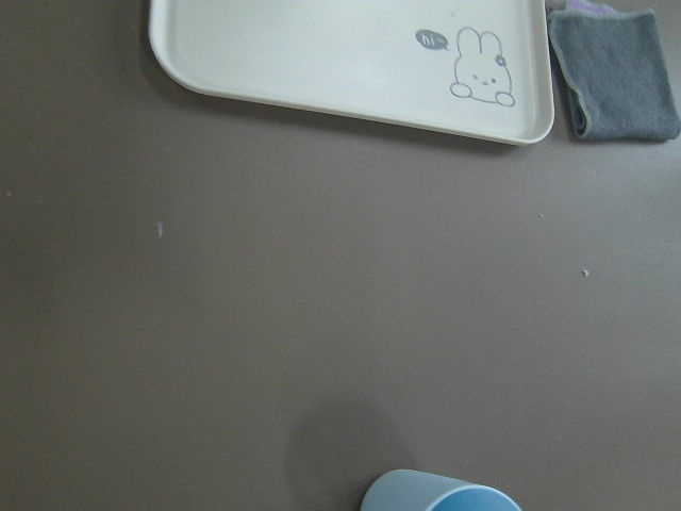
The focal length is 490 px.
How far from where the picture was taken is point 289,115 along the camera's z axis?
33.6 centimetres

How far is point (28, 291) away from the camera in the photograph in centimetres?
26.7

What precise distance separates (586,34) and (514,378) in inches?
12.10

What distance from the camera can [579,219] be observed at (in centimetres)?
40.7

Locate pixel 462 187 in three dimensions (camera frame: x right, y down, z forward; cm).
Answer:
(9.1, -5.3, 37.3)

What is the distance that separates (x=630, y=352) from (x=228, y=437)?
0.322 meters

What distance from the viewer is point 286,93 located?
334mm

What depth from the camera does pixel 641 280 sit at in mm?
419

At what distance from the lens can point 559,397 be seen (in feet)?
1.216

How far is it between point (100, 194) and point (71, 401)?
11.6 cm

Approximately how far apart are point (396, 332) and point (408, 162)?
123 mm

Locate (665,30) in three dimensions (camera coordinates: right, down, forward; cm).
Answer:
(32.3, -22.7, 48.8)

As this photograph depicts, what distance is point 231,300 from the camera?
0.302 metres

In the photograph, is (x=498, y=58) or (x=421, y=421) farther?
(x=498, y=58)

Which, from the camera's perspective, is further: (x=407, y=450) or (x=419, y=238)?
(x=419, y=238)

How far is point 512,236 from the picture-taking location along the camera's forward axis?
381 millimetres

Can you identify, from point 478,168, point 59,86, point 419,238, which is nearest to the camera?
point 59,86

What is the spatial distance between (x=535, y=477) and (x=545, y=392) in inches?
2.37

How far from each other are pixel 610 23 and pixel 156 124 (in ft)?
1.329

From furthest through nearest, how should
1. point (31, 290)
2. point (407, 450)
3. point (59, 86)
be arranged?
point (407, 450) > point (59, 86) > point (31, 290)

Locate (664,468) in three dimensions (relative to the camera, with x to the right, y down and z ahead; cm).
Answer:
(25.9, 16.8, 39.3)

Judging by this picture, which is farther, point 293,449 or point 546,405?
point 546,405

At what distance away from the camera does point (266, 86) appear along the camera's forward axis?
33.0cm
